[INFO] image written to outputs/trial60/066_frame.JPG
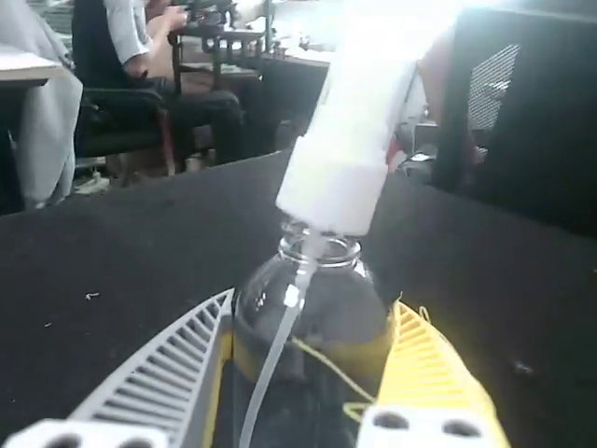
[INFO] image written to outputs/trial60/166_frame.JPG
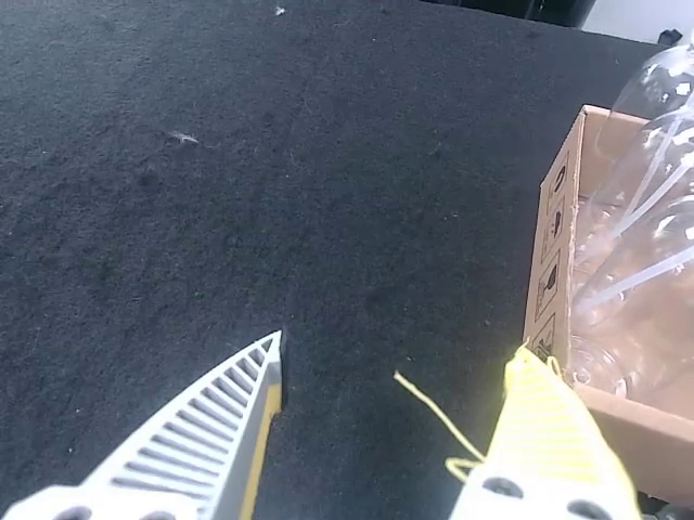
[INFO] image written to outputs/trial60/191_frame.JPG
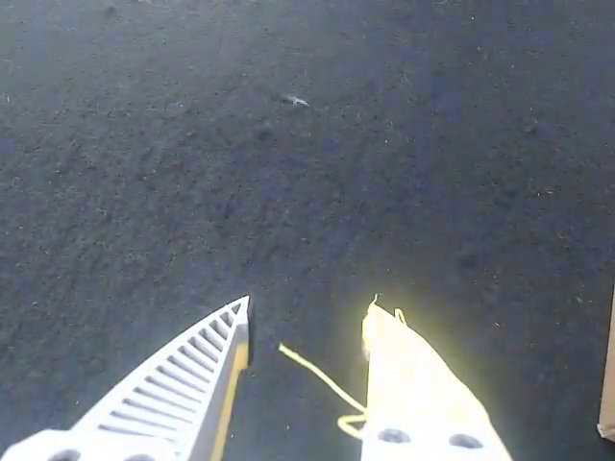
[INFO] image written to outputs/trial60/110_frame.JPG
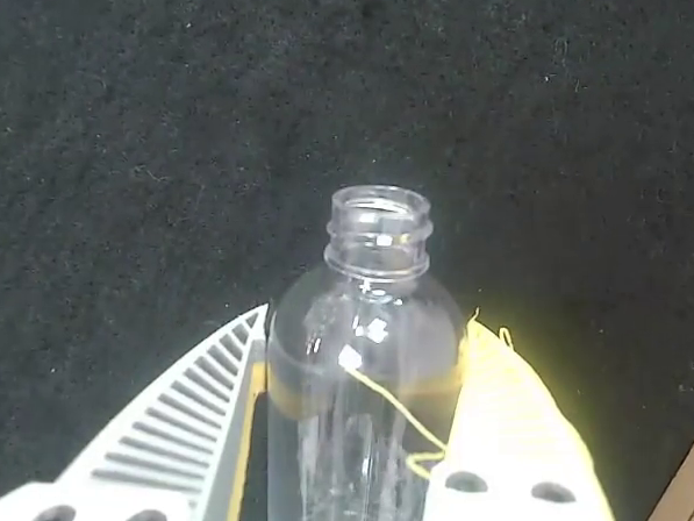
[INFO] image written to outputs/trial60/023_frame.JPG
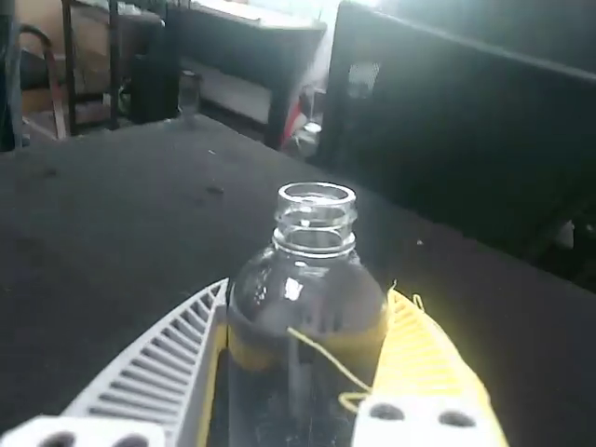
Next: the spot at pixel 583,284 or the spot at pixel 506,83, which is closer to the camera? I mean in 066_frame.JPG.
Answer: The spot at pixel 583,284
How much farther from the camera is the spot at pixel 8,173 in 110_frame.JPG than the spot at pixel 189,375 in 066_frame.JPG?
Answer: 7.9cm
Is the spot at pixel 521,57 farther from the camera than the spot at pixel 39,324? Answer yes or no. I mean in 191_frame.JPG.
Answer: Yes
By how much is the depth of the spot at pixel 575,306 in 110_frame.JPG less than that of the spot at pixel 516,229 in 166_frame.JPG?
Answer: 6.2cm
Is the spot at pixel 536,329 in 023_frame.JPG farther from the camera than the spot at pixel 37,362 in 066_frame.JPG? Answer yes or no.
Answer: Yes
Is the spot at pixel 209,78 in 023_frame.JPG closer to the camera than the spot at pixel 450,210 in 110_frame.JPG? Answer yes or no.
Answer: No
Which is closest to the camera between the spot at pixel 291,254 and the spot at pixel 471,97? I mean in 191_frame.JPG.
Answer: The spot at pixel 291,254
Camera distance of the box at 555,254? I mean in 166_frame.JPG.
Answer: Approximately 20.2cm
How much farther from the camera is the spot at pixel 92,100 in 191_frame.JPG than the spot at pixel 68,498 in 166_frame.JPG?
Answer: 20.3cm
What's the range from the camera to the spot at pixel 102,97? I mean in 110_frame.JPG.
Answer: Approximately 18.0cm
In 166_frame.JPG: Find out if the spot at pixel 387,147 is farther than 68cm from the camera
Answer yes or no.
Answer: No
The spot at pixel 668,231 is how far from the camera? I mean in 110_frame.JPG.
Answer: Approximately 20.1cm
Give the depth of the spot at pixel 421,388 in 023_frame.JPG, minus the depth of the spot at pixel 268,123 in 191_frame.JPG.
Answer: -17.5cm
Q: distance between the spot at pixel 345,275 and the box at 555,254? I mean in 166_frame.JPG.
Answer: Approximately 9.0cm
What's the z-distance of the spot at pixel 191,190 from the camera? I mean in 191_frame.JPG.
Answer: Approximately 23.5cm
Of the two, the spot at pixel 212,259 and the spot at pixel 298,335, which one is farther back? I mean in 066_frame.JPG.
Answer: The spot at pixel 212,259
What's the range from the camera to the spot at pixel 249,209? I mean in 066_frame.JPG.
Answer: Approximately 39.6cm
